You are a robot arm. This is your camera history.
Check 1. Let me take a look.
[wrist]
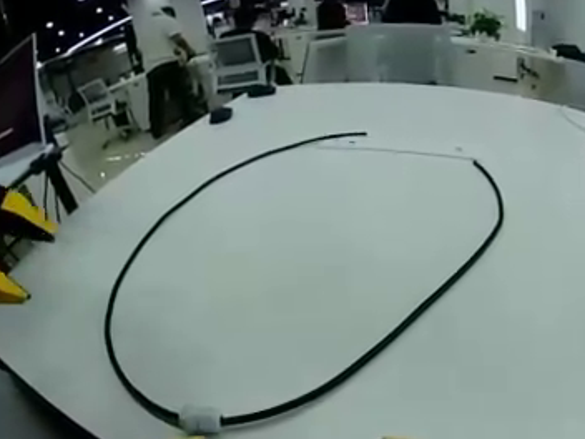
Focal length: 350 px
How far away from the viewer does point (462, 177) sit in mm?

484

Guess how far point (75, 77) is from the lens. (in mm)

4561

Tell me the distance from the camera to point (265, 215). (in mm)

468

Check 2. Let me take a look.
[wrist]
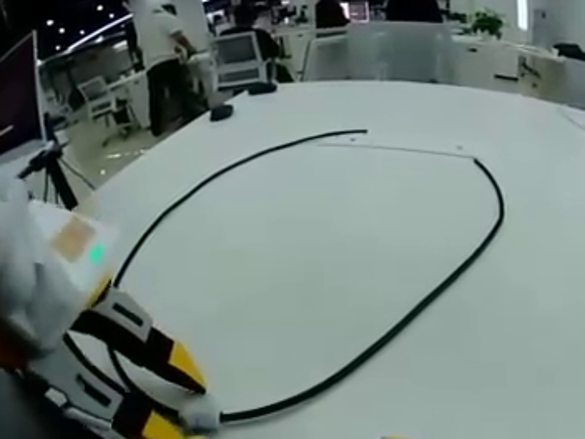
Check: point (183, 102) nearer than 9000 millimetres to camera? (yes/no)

yes

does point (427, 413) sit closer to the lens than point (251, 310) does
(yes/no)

yes

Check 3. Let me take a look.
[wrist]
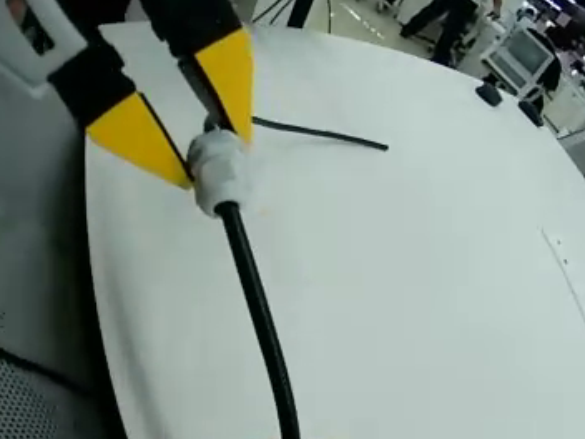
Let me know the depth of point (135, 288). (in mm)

204

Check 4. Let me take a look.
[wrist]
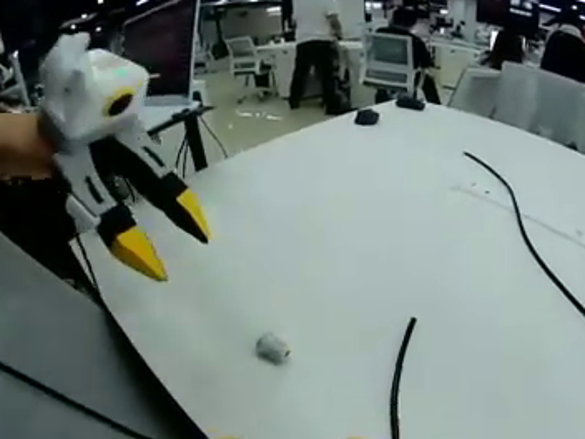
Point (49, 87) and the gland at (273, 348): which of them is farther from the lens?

gland at (273, 348)

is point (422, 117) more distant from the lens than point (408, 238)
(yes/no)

yes

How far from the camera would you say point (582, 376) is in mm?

249

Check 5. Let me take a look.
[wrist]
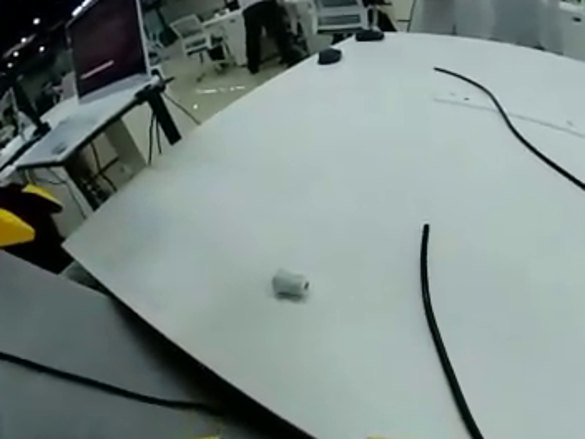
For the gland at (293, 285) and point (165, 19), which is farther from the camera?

point (165, 19)

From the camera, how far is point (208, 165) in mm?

581

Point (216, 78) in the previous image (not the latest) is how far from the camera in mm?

5158

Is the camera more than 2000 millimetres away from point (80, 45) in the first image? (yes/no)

yes

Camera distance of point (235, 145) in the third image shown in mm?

122

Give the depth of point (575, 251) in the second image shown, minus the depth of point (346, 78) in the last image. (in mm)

-438

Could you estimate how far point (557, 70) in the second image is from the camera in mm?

2480

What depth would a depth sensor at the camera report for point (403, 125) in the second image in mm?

682

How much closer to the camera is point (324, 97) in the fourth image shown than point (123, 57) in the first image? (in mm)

885

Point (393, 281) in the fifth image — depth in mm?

305

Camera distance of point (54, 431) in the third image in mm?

125

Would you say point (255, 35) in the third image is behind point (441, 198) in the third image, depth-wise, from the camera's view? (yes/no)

yes

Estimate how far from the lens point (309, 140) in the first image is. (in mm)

673

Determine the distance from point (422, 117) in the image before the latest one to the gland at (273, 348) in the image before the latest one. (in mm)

909

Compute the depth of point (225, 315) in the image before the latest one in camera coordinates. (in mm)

381

